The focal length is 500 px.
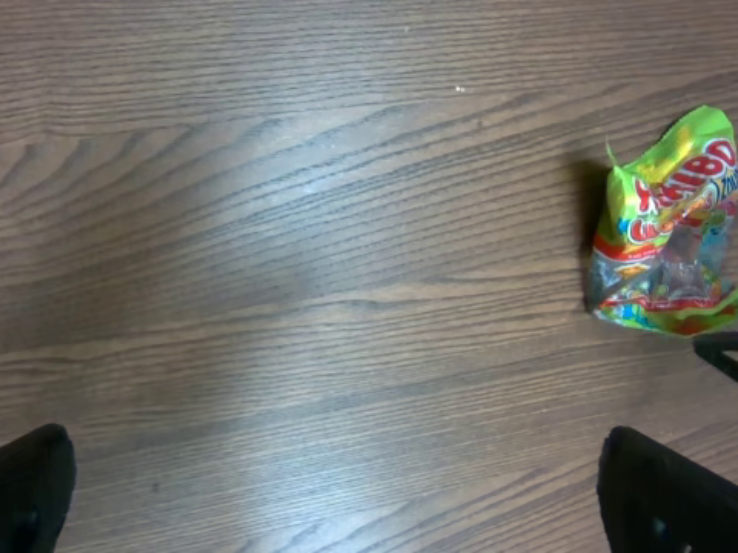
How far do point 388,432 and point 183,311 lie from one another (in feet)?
0.551

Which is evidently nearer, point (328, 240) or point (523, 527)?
point (328, 240)

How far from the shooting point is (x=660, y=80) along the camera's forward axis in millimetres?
385

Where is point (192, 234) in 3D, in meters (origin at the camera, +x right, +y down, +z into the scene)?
(-0.112, -0.027, 0.309)

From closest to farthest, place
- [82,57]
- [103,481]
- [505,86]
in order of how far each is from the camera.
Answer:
[82,57], [103,481], [505,86]

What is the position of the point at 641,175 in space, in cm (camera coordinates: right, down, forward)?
(20.0, -7.4, 38.3)

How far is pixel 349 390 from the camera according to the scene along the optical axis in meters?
0.350

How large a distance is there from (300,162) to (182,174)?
7.5cm

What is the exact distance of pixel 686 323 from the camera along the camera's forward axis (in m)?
0.386

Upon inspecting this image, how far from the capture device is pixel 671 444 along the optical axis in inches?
16.96

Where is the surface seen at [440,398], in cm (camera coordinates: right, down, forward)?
(5.1, 8.9, 37.0)

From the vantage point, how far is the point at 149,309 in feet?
1.008

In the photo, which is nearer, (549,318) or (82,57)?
(82,57)

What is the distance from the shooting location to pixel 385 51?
1.075 ft

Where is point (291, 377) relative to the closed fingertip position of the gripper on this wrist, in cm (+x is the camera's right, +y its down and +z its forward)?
(-4.5, 3.5, 24.3)

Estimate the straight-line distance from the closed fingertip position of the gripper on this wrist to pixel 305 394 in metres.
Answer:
0.254

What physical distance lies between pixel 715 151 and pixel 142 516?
0.481 m

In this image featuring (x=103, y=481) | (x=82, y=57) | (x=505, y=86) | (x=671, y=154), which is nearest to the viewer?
(x=82, y=57)

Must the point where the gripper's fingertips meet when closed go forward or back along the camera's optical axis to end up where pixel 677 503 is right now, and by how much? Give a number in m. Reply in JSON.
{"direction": "back", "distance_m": 0.025}

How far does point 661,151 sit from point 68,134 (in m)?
0.410

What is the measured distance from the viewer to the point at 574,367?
1.301 ft

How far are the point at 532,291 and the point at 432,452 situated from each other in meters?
0.140

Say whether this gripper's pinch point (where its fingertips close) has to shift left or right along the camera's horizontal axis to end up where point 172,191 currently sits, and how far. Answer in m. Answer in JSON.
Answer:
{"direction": "left", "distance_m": 0.114}

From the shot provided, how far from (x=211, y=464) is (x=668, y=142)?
405 millimetres

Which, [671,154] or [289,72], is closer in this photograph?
[289,72]

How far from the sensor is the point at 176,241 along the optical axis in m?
0.307

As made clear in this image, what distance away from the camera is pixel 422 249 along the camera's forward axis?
0.351 m
